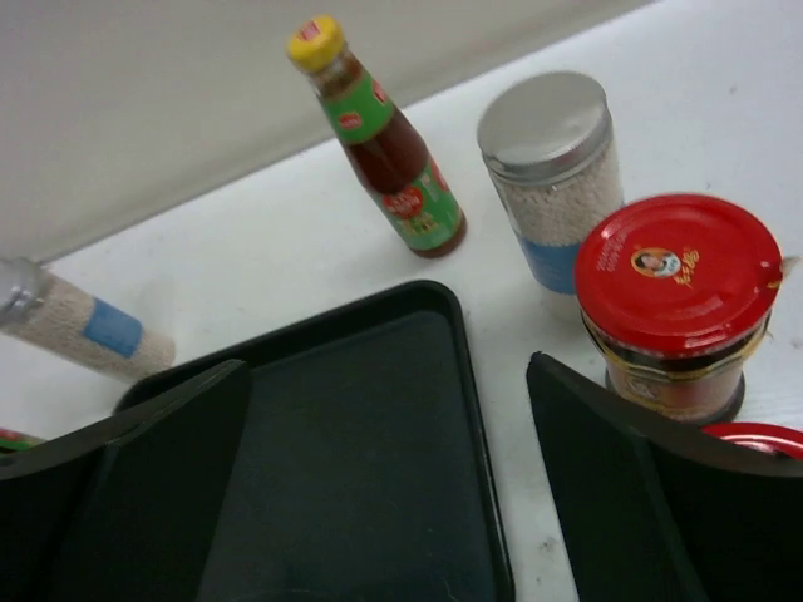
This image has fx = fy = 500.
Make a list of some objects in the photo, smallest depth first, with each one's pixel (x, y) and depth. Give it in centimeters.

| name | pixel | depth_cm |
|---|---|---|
| jar with red lid | [675, 292] | 16.7 |
| glass jar with silver lid | [546, 142] | 20.7 |
| sauce bottle with yellow cap | [387, 154] | 31.5 |
| black tray | [361, 472] | 33.6 |
| glass jar with silver lid | [40, 307] | 38.4 |

